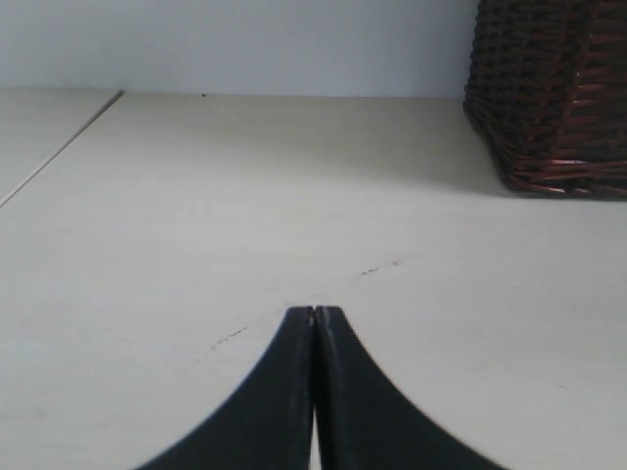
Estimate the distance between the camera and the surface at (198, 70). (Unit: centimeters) 67.6
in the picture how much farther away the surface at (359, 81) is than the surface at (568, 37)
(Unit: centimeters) 28.4
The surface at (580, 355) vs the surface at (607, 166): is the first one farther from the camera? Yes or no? No.
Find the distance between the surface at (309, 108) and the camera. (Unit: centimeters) 64.6
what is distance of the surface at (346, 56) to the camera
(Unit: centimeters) 64.8
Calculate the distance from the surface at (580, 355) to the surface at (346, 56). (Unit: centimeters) 46.8
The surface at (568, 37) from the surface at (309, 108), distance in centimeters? 33.5
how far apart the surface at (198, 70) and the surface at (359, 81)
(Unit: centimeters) 22.4
